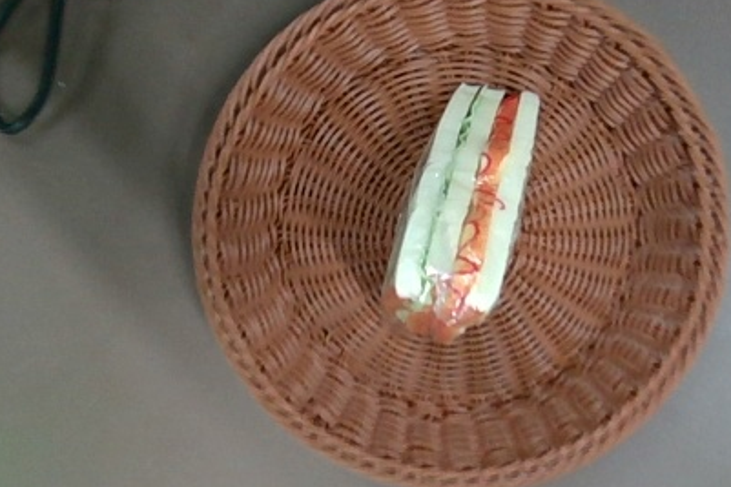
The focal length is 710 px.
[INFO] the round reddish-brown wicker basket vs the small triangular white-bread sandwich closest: The small triangular white-bread sandwich.
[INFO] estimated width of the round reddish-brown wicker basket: 11.4 in.
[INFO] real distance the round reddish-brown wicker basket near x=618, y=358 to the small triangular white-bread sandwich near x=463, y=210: 5.9 in.
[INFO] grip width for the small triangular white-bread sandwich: 2.1 in.
